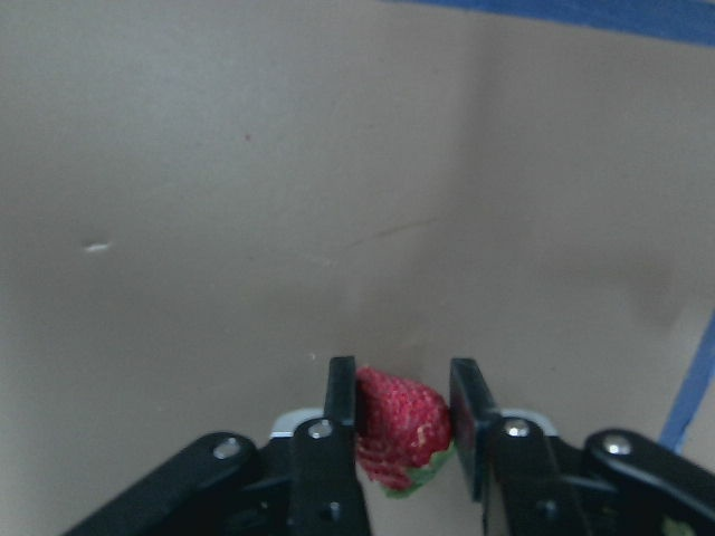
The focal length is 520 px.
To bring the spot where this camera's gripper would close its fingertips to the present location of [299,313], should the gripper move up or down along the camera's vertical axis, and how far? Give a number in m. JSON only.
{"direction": "up", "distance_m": 0.025}

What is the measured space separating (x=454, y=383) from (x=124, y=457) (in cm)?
10.7

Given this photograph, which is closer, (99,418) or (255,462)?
(255,462)

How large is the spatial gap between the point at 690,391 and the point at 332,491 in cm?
14.4

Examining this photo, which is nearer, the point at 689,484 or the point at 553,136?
the point at 689,484

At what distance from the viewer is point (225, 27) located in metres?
0.121

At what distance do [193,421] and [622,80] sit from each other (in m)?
0.155

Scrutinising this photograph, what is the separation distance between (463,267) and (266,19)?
0.082 metres

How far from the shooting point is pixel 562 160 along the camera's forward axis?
140 mm

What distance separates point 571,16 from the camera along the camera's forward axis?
12.6 cm

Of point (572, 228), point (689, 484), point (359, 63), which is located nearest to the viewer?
point (689, 484)

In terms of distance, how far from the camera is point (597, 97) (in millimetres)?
134

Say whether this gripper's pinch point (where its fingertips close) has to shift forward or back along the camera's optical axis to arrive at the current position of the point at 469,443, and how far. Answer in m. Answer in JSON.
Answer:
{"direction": "back", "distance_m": 0.031}

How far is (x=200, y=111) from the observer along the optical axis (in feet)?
0.419

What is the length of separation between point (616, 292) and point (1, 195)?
17.1 cm

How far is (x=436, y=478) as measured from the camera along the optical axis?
0.180m

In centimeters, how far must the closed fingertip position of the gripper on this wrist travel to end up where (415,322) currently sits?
2.3

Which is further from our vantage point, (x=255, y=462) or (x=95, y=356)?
(x=95, y=356)

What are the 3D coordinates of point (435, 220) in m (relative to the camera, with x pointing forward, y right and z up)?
(0.143, 0.019, 0.013)

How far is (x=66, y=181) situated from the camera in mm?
132

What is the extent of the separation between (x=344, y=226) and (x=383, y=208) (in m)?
0.012

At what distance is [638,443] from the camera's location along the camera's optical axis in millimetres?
105

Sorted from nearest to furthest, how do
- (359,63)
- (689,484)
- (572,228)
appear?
(689,484)
(359,63)
(572,228)

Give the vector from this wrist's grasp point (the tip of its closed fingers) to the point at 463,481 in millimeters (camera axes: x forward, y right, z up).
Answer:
(22, 22, -36)

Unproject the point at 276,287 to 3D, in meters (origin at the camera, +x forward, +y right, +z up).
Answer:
(0.147, -0.025, -0.006)

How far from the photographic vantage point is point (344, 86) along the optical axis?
0.420ft

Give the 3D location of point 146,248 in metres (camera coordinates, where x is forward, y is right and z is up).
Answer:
(0.140, -0.059, 0.005)
